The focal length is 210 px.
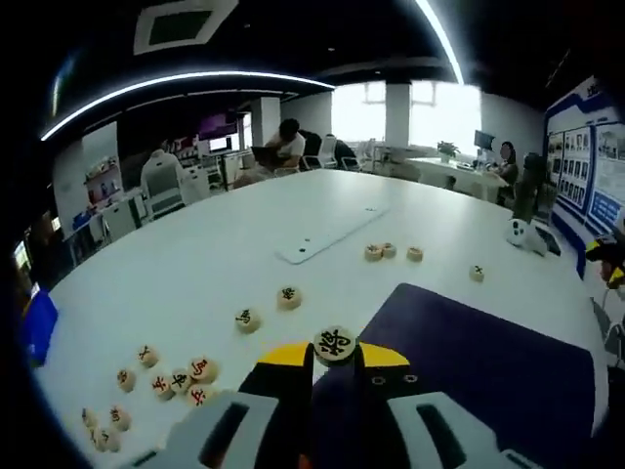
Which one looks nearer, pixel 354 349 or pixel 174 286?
pixel 354 349

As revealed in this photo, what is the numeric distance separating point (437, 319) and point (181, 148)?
19.720 feet

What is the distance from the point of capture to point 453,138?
129.26 inches

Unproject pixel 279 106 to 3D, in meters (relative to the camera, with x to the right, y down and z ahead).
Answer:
(-1.574, -4.756, 5.445)

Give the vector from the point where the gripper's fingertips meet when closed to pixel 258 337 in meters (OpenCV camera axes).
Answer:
(-0.066, 0.035, 0.061)

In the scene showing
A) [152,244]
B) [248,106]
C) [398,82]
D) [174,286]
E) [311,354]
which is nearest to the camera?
[311,354]

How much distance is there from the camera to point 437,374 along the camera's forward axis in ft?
0.454

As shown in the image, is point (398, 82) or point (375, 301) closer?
point (375, 301)

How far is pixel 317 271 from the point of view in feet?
0.920

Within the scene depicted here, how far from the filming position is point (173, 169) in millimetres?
1671

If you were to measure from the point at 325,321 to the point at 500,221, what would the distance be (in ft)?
1.969

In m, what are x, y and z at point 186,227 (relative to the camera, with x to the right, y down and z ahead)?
(-0.371, -0.063, 0.445)

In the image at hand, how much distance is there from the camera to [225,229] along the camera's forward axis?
415mm

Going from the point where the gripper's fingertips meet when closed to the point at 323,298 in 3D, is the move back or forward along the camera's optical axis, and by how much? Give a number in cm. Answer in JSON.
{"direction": "forward", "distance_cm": 11.0}

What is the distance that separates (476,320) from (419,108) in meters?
4.955

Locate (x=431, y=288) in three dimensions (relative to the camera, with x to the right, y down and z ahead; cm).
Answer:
(13.3, 4.8, 23.8)

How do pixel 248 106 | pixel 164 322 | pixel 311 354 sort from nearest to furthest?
1. pixel 311 354
2. pixel 164 322
3. pixel 248 106

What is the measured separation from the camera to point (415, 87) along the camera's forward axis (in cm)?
320.0

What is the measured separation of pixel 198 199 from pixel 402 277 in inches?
109.69

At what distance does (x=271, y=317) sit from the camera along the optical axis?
8.25 inches

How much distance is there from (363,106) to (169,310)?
5.487 m

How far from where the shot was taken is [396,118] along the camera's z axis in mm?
3839

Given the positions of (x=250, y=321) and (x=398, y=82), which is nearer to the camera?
(x=250, y=321)

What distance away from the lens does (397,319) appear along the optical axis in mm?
201

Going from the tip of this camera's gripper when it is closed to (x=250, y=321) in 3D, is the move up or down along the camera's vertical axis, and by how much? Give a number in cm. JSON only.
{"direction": "down", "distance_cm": 2.1}

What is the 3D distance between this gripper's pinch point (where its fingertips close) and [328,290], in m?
0.121

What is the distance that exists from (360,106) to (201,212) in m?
5.194
